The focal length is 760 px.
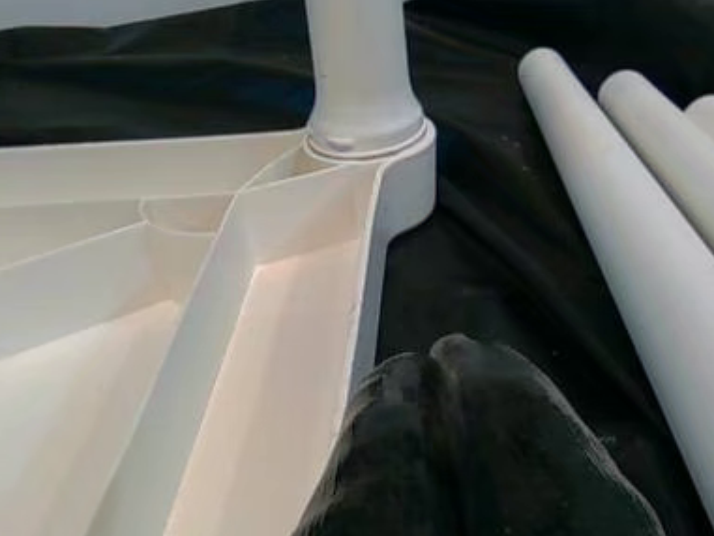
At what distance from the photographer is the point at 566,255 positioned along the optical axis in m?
0.28

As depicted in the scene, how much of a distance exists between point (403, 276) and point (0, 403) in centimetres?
14.2

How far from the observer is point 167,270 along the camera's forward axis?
0.912 feet

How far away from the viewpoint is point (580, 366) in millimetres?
230

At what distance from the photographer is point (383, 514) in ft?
0.20

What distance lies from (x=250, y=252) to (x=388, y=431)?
203 mm

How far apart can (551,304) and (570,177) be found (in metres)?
0.06

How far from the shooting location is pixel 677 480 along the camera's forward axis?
0.624 feet

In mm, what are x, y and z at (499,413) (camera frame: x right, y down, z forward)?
(13, 13, 69)

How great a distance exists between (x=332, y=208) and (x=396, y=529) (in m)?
0.23

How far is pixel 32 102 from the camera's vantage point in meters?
0.47

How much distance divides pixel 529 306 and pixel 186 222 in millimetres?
129

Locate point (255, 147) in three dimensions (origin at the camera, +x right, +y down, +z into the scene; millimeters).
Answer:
(-41, -49, 309)

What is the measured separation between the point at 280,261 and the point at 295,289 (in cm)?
1.9

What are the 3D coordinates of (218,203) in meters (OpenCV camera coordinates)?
(-0.052, -0.024, 0.287)

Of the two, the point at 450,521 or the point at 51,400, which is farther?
the point at 51,400

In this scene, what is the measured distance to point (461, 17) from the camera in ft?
1.67

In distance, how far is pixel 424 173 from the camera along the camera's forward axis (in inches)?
12.03

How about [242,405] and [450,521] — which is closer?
[450,521]

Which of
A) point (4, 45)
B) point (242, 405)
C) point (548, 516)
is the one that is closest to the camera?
point (548, 516)

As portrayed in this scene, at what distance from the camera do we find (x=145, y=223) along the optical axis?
280 mm

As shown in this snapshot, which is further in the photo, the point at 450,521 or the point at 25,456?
the point at 25,456

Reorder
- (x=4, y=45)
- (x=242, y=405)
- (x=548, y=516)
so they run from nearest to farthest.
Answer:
(x=548, y=516) < (x=242, y=405) < (x=4, y=45)
